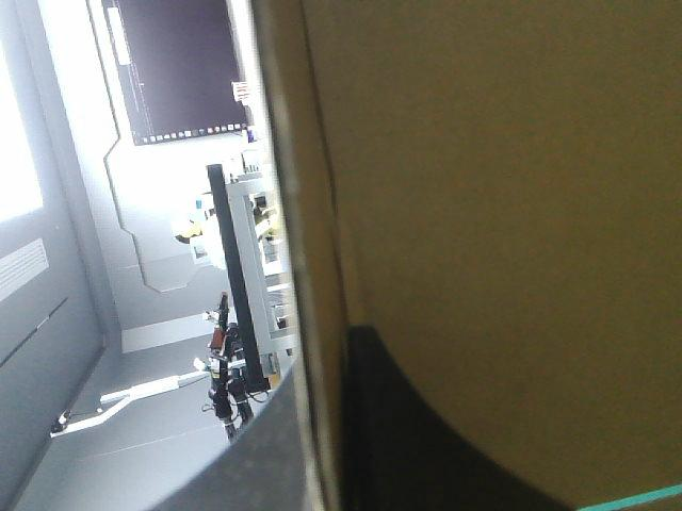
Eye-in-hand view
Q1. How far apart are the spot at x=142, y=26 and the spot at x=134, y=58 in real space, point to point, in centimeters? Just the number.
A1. 34.0

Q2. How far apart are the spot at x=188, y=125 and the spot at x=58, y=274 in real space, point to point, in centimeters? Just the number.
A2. 207.9

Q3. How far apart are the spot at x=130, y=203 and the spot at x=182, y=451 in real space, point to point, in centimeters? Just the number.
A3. 251.3

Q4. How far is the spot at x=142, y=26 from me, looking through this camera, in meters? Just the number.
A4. 5.537

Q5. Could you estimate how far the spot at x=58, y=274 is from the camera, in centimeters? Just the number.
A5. 474.6

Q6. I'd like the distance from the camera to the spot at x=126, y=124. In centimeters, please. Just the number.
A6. 545.2

